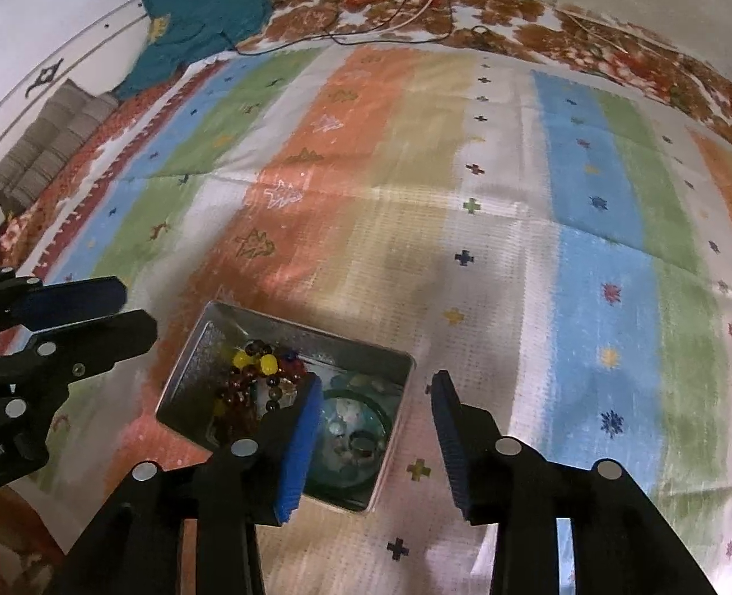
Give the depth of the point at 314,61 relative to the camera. 496 mm.
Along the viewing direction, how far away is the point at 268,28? 637 mm.
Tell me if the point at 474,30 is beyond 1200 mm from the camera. No.
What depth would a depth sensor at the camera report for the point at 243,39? 627 mm.
